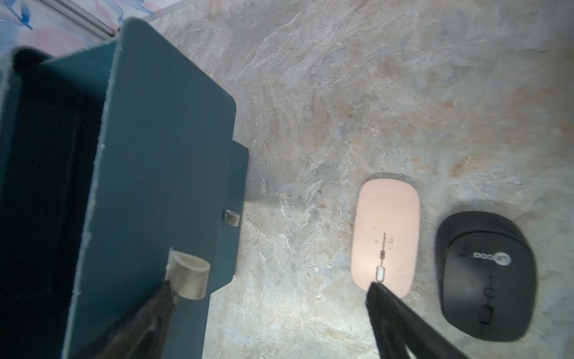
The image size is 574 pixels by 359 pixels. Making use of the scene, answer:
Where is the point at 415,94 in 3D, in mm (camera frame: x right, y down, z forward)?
(155, -87, 220)

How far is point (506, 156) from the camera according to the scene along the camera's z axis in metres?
0.184

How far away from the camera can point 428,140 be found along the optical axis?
0.211 metres

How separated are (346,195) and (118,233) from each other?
21.9 centimetres

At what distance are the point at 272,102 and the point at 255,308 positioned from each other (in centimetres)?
27.4

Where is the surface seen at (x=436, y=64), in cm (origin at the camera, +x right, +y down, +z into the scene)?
(17.4, -11.5, 21.5)

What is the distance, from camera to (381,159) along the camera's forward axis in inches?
8.98

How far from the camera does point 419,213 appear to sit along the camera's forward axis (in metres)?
0.195

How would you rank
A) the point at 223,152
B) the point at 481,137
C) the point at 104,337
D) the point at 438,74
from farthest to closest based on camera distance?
the point at 438,74 → the point at 481,137 → the point at 223,152 → the point at 104,337

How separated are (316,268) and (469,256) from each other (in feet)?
0.469

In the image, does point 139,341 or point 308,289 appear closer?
point 139,341

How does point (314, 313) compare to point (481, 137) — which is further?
point (314, 313)

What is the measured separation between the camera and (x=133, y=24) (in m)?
0.075

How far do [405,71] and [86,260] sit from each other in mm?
300

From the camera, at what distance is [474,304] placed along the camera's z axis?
0.167 meters

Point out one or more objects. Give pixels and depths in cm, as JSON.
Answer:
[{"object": "pink mouse", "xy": [386, 236], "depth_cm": 19.8}, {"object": "black mouse", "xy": [485, 276], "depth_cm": 16.2}]

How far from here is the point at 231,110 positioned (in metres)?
0.127

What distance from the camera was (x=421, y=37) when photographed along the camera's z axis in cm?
22.4
